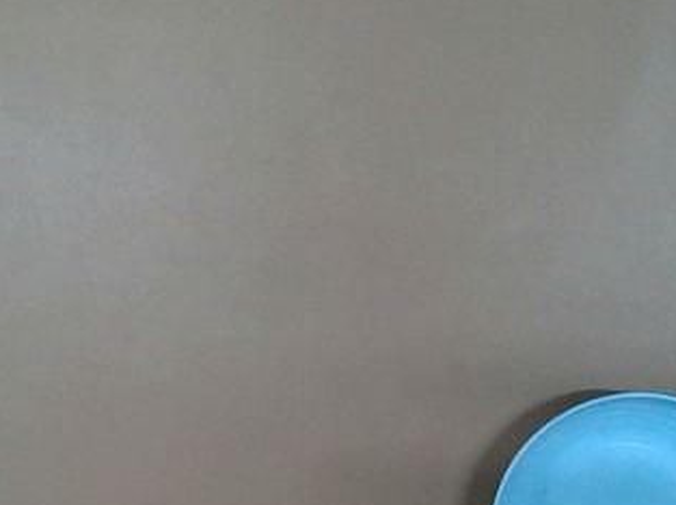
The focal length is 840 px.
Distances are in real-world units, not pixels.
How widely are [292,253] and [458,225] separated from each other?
4.69 inches

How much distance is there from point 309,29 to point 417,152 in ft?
0.38

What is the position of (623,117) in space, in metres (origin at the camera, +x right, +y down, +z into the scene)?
(0.197, -0.092, 0.622)

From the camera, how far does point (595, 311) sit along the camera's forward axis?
0.62 metres

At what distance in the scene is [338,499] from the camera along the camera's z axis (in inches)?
23.52

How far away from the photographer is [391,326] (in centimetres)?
60.5

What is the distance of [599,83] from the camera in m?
0.62

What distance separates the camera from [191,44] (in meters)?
0.60

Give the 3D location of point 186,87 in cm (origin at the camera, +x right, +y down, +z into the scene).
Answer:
(-10.8, -11.6, 59.9)

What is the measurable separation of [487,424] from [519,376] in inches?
1.62

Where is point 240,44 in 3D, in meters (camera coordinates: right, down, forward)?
(-0.070, -0.146, 0.603)

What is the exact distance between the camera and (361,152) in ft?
1.99

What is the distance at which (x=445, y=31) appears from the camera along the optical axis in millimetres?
614

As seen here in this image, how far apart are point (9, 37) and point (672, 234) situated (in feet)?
1.61

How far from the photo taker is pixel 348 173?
0.61 meters

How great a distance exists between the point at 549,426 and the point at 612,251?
13.2 cm

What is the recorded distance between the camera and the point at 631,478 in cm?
60.9

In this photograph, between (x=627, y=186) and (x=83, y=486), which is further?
(x=627, y=186)
